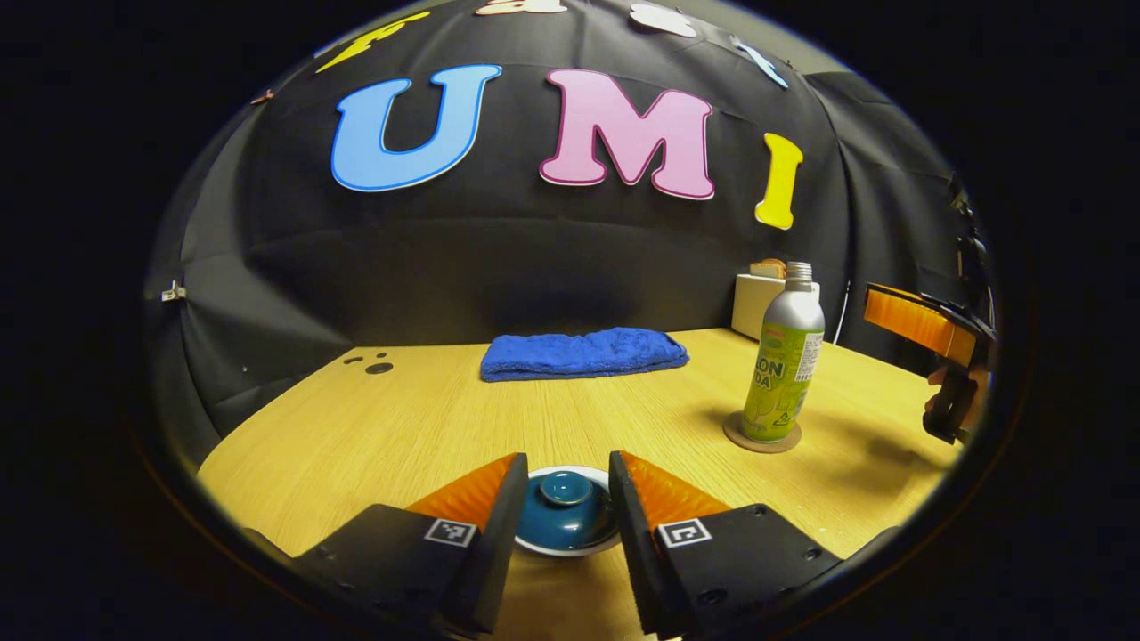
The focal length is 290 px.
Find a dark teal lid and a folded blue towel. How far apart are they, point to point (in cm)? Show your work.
Dark teal lid: at (566, 514), depth ≈ 10.5 cm
Folded blue towel: at (583, 351), depth ≈ 45.3 cm
Offset in the image plane ≈ 5.5 cm
Depth offset = 45.3 − 10.5 = 34.8 cm
Distance = √(offset in the image plane² + depth offset²) = √(5.5² + 34.8²) = 35.2 cm
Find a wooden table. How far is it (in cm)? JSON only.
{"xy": [418, 419], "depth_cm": 26.8}
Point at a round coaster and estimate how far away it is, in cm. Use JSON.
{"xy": [766, 447], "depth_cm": 19.9}
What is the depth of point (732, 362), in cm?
43.0
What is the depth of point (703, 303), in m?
0.640
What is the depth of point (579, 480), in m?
0.120
